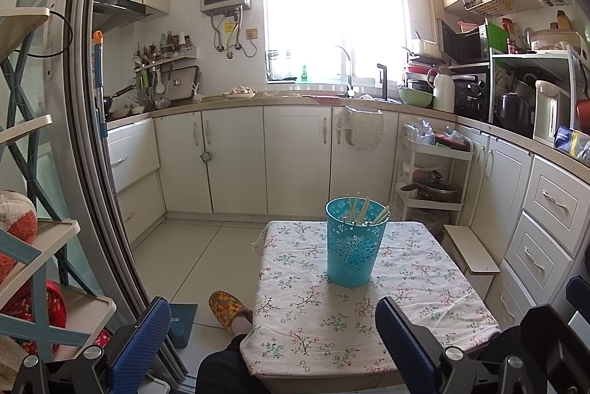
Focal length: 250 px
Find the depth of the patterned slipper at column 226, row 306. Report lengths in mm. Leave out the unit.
887
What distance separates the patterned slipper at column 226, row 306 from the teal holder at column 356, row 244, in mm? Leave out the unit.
600
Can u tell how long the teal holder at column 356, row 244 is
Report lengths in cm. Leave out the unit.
19.2
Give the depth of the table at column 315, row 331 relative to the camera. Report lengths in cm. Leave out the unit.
41.3
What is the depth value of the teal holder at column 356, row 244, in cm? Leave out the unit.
45.1
